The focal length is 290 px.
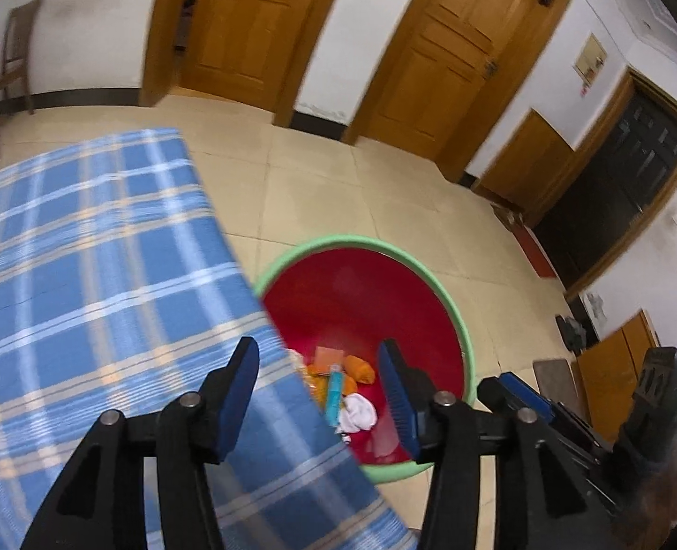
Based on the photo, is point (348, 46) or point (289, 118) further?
point (289, 118)

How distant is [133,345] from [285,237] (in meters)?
0.909

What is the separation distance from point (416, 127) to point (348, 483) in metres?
2.201

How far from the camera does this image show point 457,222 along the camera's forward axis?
1.642 metres

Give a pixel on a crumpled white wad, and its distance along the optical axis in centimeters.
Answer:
[359,416], 38.8 centimeters

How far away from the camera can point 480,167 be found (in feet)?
6.410

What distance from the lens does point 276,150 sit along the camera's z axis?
1.373m

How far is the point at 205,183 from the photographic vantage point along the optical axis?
105.0cm

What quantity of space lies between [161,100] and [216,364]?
77.60 inches

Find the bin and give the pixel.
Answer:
(455, 320)

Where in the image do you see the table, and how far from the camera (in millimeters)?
(81, 265), 154 millimeters

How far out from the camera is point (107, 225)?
0.599ft

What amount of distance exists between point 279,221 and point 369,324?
77.2 cm

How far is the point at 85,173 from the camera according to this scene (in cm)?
20.0

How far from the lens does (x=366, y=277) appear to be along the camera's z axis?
1.141 feet

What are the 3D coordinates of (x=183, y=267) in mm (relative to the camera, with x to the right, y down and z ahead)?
(-116, -5, 193)

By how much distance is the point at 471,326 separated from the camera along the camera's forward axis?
1.128m

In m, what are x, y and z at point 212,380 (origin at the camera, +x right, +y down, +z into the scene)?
(-0.042, 0.036, 0.085)

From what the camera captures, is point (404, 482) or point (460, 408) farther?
point (404, 482)

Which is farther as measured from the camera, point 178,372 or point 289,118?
point 289,118
